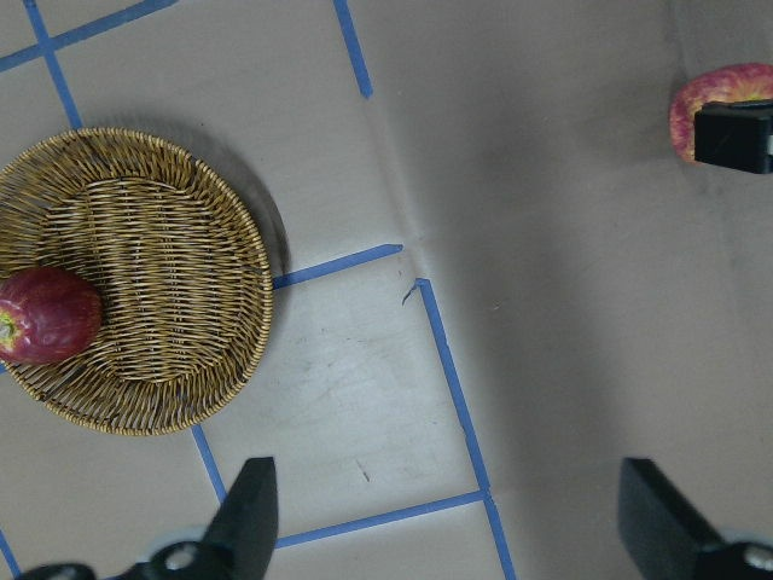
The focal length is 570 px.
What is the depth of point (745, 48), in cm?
41.9
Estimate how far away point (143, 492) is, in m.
0.535
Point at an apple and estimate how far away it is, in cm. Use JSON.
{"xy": [733, 83], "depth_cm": 36.7}
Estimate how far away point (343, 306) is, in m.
0.484
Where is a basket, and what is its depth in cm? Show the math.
Position in the image: (114, 206)
Edges: (136, 132), (136, 434)
Size in the image = 434 − 132 = 302 px
Physical size ≈ 25.0 cm
Depth = focal length × physical size / size in the image = 570 × 25.0 / 302 = 47.2 cm
